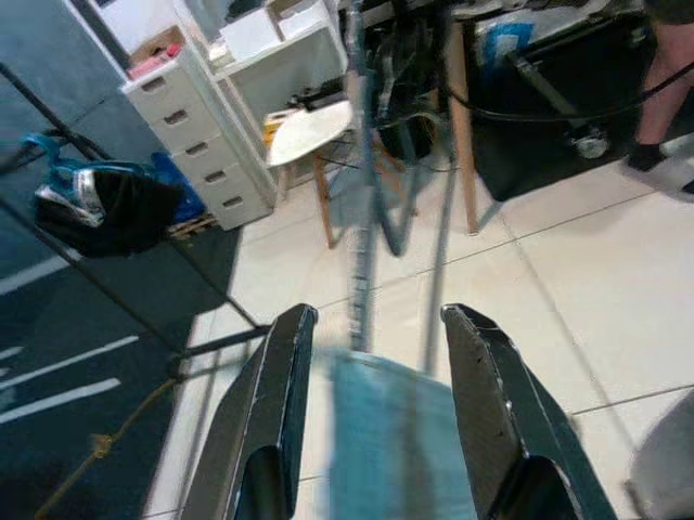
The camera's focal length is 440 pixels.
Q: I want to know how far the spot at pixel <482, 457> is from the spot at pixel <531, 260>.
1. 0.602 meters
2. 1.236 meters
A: 2.
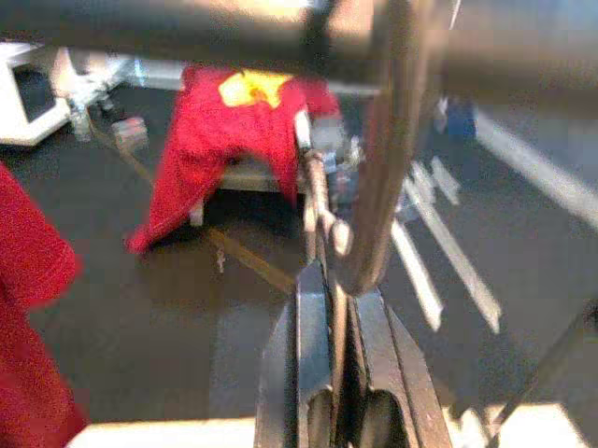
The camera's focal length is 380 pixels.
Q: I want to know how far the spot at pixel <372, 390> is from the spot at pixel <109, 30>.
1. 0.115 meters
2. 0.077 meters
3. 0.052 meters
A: 2.
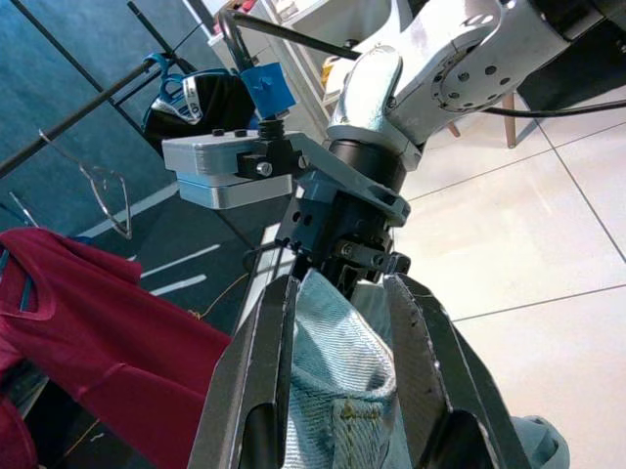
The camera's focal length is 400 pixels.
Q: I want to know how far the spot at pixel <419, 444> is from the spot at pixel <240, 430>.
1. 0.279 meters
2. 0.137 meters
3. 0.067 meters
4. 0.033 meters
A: 4.
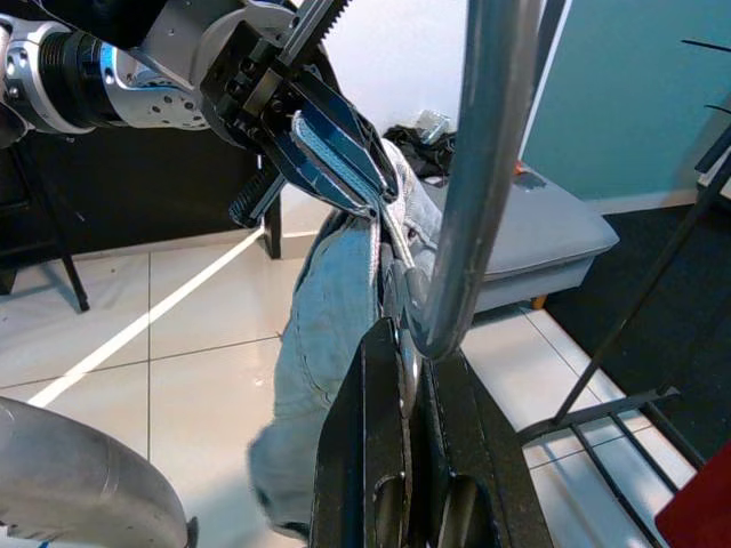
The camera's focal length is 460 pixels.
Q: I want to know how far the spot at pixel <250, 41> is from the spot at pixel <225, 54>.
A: 0.012 meters
